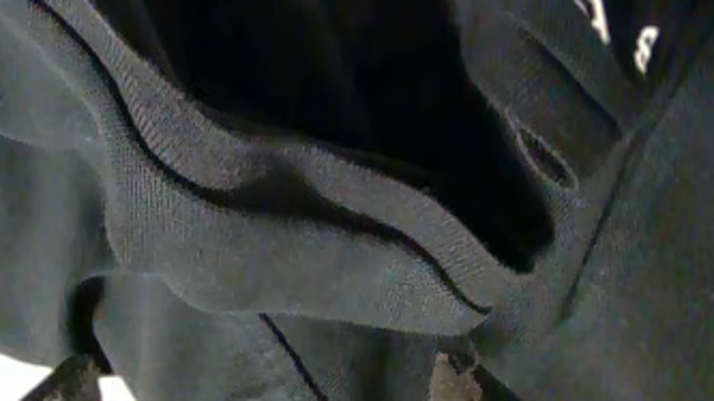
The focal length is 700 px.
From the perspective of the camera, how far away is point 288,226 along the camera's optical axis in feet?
0.439

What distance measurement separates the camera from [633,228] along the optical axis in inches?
7.05

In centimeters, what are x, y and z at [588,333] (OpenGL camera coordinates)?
(5.7, -3.3, -18.7)

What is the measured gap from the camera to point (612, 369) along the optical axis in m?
0.189

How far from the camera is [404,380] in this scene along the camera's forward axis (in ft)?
0.620

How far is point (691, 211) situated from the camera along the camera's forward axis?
0.178m

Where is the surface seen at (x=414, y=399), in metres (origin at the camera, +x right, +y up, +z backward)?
(0.014, -0.052, -0.189)

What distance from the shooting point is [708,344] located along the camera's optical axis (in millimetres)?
188

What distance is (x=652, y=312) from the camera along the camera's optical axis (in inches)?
7.24

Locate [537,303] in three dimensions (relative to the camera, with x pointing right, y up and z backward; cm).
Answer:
(4.4, -2.5, -18.4)

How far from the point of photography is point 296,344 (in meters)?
0.186

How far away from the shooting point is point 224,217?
129 mm
